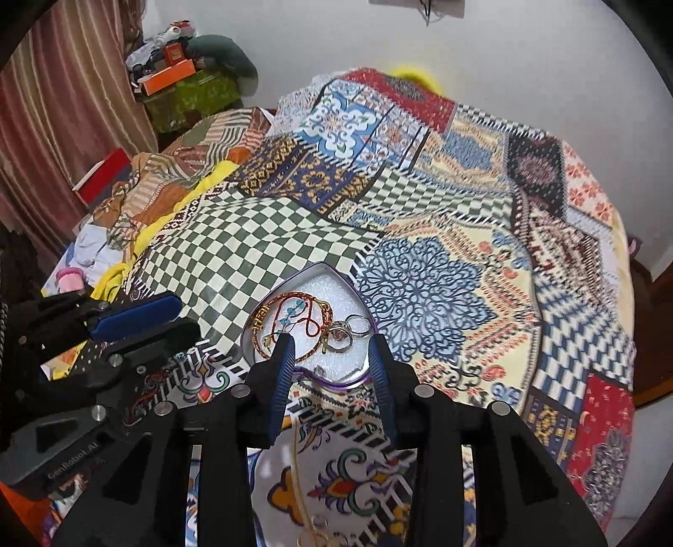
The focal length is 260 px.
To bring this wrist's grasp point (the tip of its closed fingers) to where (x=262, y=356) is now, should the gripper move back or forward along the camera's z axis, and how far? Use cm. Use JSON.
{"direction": "forward", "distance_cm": 5.3}

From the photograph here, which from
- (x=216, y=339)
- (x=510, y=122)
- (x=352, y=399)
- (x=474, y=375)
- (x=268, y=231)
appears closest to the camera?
(x=474, y=375)

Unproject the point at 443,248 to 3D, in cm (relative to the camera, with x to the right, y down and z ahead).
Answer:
(11.3, -2.9, 23.7)

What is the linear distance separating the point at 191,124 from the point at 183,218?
869 mm

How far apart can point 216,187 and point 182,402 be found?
1.120ft

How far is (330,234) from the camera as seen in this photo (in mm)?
266

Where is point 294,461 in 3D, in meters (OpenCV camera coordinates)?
(-0.021, 0.115, 0.134)

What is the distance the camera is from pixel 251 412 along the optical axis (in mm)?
68

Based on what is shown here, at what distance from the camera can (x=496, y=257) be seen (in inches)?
8.58

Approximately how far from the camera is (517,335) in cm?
15.5

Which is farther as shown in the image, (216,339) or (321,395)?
(216,339)

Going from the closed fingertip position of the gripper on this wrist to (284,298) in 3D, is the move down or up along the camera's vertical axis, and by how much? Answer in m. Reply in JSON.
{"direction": "up", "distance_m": 0.021}

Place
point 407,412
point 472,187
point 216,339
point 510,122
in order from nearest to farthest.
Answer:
point 407,412, point 216,339, point 472,187, point 510,122

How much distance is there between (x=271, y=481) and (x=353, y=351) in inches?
4.18

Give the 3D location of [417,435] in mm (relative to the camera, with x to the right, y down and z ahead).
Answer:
(26, 47, 64)

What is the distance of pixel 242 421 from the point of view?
0.208ft

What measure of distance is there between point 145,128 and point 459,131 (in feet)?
5.530

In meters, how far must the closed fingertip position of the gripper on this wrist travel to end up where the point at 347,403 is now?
0.069

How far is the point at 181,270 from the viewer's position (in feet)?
0.829

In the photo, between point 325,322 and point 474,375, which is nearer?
point 474,375

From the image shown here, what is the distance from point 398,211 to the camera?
0.310 meters

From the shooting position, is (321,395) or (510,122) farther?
(510,122)

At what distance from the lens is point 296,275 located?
20.5 cm

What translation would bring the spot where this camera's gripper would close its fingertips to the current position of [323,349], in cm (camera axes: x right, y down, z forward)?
(-0.4, 1.4, 5.2)

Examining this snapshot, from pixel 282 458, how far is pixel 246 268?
0.578 ft

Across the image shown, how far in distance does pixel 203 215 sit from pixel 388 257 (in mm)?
226

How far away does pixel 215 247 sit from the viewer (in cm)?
25.2
